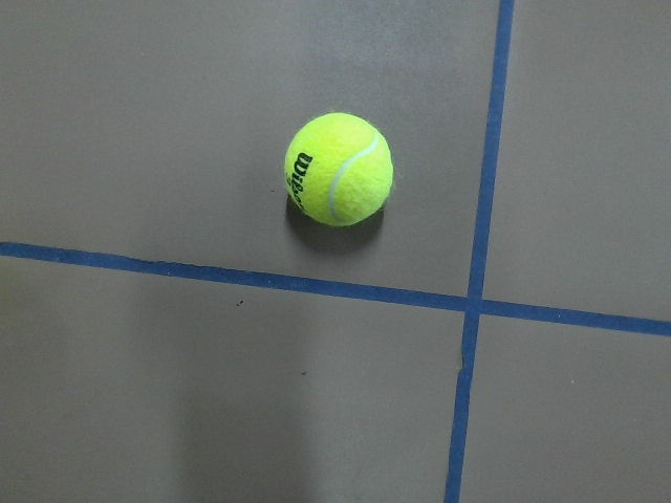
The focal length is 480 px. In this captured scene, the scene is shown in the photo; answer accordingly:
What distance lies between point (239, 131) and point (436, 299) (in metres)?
0.179

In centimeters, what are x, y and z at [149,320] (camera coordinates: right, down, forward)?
(-12.9, 4.8, 33.4)

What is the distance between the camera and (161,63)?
0.340 metres

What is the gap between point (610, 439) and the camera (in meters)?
0.327

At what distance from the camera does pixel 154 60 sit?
34.0 centimetres

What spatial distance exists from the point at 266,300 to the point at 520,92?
22.7 centimetres

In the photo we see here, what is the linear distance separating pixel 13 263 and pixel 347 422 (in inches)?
10.09

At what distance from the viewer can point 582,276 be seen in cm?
33.1

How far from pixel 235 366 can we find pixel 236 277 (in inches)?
2.40

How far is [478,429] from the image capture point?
1.076ft

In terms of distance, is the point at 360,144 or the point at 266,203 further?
the point at 266,203

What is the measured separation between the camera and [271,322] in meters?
0.332

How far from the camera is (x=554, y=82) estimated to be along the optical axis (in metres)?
0.336

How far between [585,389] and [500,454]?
73mm

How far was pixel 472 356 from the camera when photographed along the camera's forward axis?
0.330 meters

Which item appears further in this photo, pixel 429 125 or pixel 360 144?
pixel 429 125

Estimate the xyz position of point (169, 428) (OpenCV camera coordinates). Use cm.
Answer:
(-11.4, 12.2, 33.1)

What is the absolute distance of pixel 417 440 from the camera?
0.328 metres

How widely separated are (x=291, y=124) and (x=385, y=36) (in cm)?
9.0

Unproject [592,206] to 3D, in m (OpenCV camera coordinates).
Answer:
(0.176, -0.030, 0.333)
